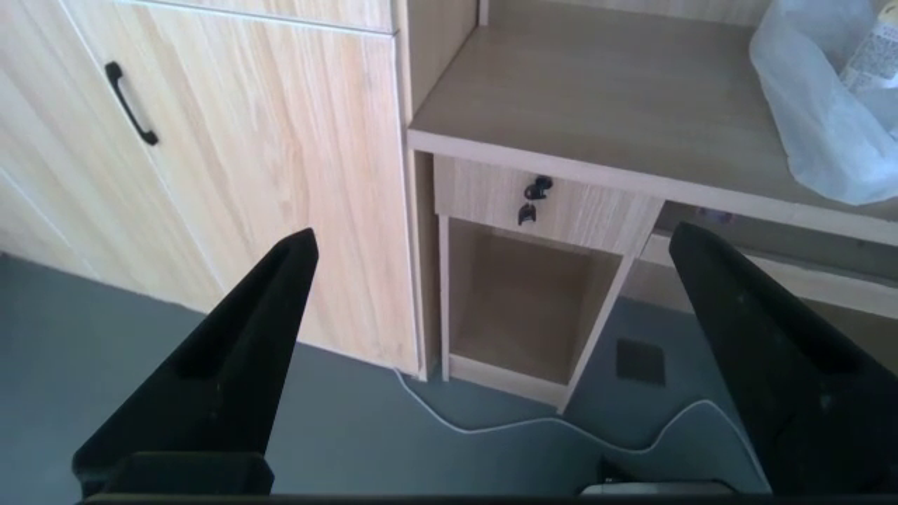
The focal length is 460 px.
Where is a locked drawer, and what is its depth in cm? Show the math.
Pixel: (599, 218)
Opposite edges: (435, 185), (651, 228)
Span in pixels = √((651 − 435)² + (228 − 185)²) = 220 px
Real span ≈ 28.7 cm
Distance = focal length × real span ÷ span in pixels = 460 × 28.7 ÷ 220 = 60.0 cm
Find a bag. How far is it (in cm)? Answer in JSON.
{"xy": [836, 126], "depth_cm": 47.3}
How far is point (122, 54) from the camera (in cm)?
59.6
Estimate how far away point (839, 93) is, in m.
0.475
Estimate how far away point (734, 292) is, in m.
0.102
